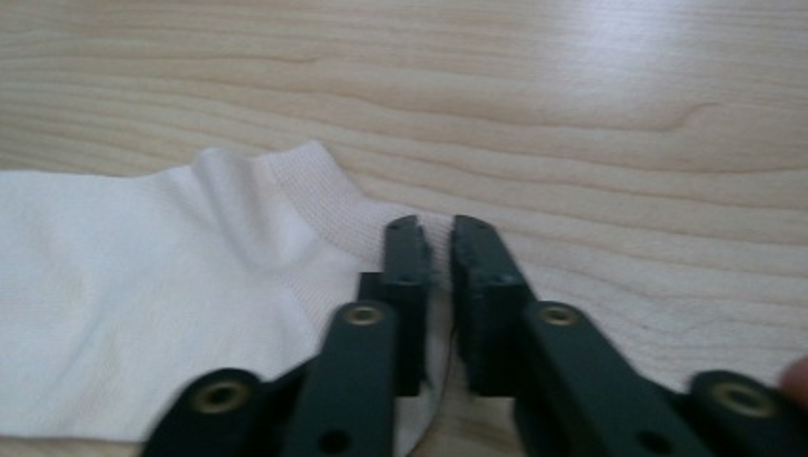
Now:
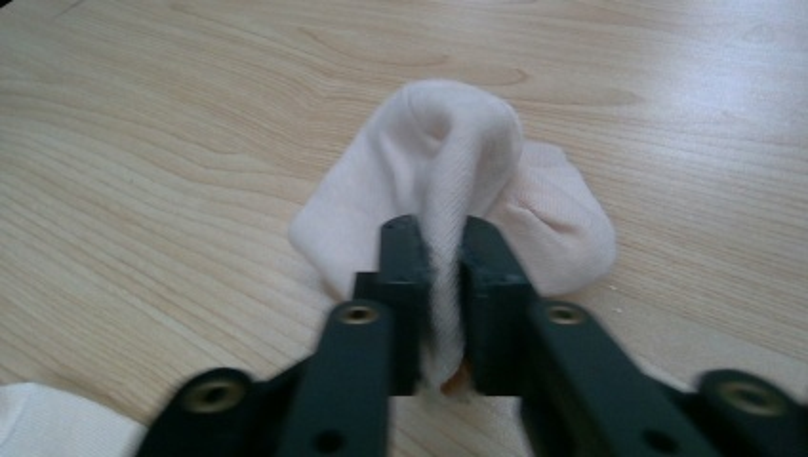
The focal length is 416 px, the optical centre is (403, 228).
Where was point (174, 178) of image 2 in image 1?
out of view
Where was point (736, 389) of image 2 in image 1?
on the gripper
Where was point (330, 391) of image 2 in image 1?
on the gripper
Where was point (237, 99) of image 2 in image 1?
out of view
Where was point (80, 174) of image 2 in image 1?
out of view
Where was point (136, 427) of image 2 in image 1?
out of view
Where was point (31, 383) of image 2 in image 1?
out of view
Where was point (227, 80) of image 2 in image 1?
out of view
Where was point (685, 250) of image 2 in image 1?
[406, 22]
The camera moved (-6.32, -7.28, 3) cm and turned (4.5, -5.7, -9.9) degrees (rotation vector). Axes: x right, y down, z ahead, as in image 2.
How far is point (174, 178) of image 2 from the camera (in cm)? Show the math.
Match in image 1: out of view, so can't triangulate
Depth by eye ≈ 19.4 cm
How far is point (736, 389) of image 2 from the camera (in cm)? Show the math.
Match in image 1: it moves with the camera, so can't triangulate
Depth by eye ≈ 5.5 cm
